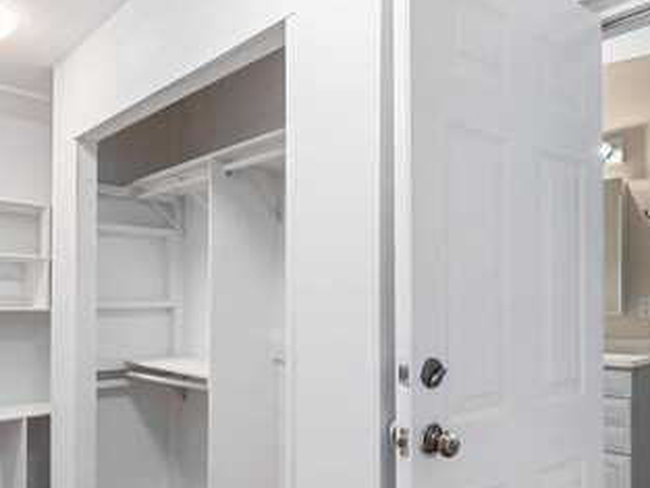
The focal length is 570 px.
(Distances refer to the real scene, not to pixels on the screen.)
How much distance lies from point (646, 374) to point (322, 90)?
7.91ft

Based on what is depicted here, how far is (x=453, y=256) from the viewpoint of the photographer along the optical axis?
123 cm

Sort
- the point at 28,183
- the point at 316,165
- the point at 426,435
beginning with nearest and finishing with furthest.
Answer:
the point at 426,435, the point at 316,165, the point at 28,183

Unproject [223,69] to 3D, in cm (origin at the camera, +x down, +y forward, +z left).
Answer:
(-56, 194, 33)

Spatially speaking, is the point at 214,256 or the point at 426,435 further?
the point at 214,256

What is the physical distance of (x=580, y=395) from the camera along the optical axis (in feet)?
5.02

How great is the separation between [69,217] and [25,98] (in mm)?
1006

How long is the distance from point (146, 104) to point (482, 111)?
144cm

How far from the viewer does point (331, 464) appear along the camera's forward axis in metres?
1.36

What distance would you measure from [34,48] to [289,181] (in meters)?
1.91

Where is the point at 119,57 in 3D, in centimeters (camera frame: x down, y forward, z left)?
(-74, 240, 83)

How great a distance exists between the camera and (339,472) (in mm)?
1335

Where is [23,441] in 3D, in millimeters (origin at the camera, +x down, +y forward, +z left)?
(1102, 3063, 1675)

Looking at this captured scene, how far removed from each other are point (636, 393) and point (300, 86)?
2.27m

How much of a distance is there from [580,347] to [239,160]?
4.98 feet

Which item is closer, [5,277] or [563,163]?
[563,163]

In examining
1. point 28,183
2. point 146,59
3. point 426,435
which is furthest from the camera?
point 28,183

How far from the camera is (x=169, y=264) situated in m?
3.37

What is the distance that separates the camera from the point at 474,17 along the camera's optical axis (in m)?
1.36

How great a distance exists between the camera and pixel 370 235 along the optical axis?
1.33 meters

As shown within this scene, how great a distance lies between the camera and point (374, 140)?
1344 mm

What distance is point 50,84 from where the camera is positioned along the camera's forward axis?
3170 mm

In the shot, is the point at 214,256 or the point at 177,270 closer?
the point at 214,256
